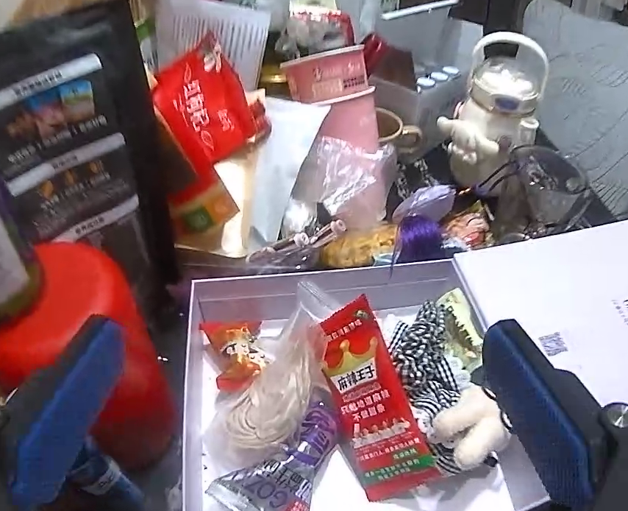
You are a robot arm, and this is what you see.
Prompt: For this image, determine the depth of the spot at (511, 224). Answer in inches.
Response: That's 16.6 inches.

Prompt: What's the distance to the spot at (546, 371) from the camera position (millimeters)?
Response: About 88 millimeters from the camera.

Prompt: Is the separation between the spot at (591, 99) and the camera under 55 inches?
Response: yes

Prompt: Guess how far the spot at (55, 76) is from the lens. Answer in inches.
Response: I'd say 8.9 inches.

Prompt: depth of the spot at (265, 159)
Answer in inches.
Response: It's 15.9 inches away.

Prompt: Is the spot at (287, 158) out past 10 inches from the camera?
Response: yes

